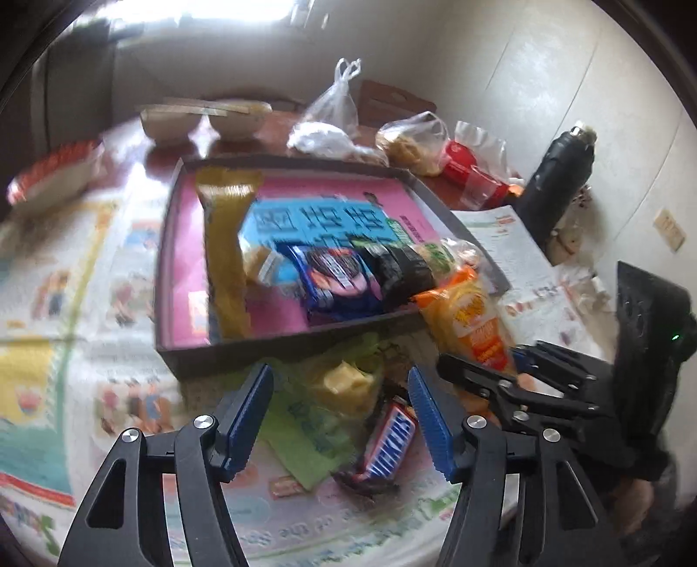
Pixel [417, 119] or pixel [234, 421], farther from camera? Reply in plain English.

Pixel [417, 119] sits farther back.

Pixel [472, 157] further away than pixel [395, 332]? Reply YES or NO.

YES

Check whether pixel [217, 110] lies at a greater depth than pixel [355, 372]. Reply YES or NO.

YES

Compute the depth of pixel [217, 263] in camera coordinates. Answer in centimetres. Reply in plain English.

I'd say 12.6 centimetres.

